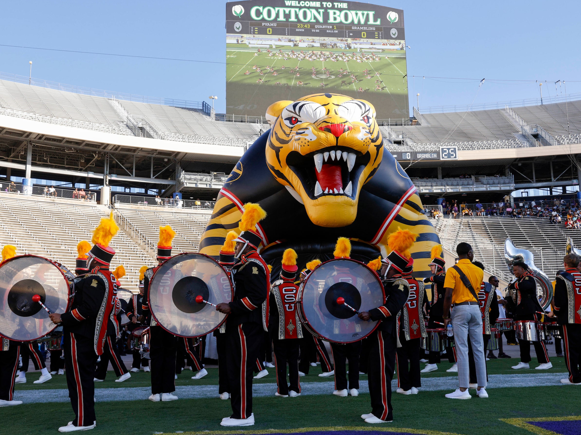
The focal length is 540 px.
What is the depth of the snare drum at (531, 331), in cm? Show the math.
Edges: (515, 330), (543, 330)
Physical size: about 37.0 cm
Size in the image = 543 - 515 = 28 px
Depth = focal length * physical size / size in the image = 540 * 37.0 / 28 = 713.6 cm
